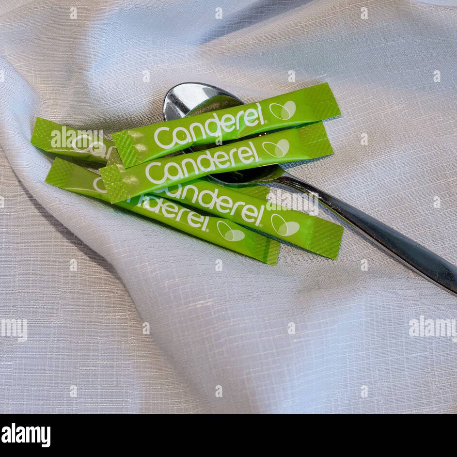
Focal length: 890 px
the green sweetener sachet seen at [97, 148] estimated length (mm): 82
viewer distance to the metal teaspoon (mm): 298
